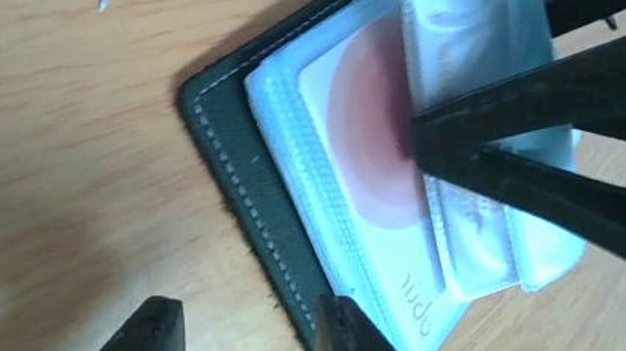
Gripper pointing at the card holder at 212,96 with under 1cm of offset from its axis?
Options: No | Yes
No

